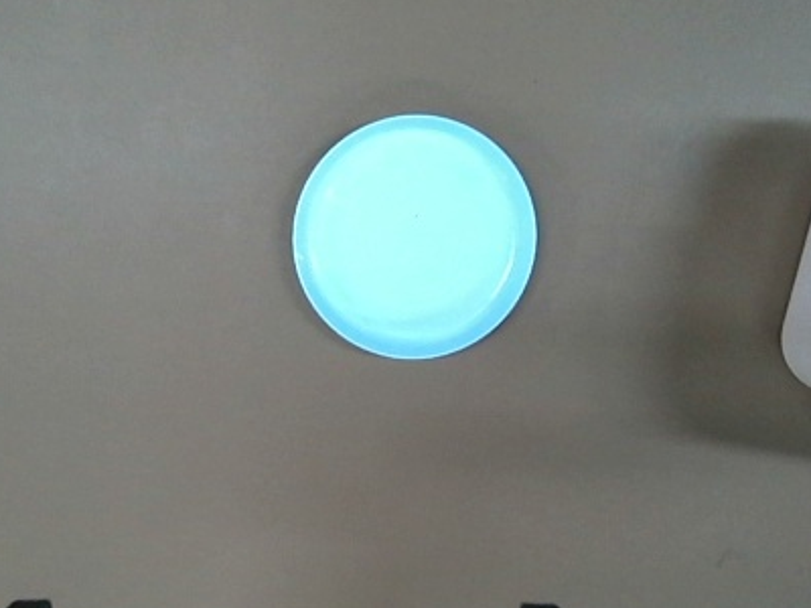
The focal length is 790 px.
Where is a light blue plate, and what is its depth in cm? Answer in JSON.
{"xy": [416, 215], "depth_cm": 61.2}
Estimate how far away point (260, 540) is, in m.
0.670
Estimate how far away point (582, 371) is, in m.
0.635
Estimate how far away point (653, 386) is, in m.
0.635
